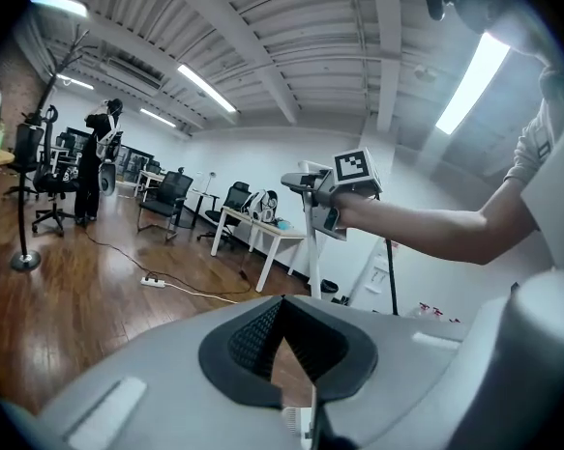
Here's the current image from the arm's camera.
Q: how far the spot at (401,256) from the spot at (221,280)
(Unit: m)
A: ~2.42 meters
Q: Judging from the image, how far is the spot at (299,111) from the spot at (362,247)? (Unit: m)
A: ~2.74 meters
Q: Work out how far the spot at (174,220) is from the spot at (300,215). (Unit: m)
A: ~2.56 meters
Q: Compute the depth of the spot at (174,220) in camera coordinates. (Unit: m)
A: ~2.65 meters
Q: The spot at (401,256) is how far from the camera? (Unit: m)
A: ~1.73 meters
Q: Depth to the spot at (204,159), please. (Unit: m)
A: ~3.77 meters
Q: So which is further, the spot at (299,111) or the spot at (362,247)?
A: the spot at (299,111)
